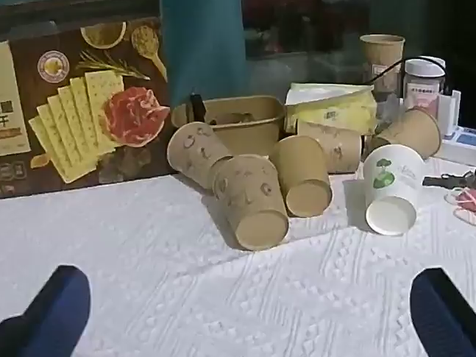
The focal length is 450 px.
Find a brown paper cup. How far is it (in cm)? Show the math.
Pixel: (197, 149)
Endpoints: (184, 175), (211, 128)
Size in the image = √((211 - 184)² + (175 - 128)²) = 54 px
True size ≈ 7.1 cm
Depth = focal length × true size / size in the image = 450 × 7.1 / 54 = 59.2 cm
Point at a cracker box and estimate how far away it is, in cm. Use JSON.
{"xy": [46, 96], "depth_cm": 54.4}
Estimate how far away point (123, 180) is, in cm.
61.5
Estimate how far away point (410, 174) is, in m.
0.463
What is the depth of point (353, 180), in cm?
57.7
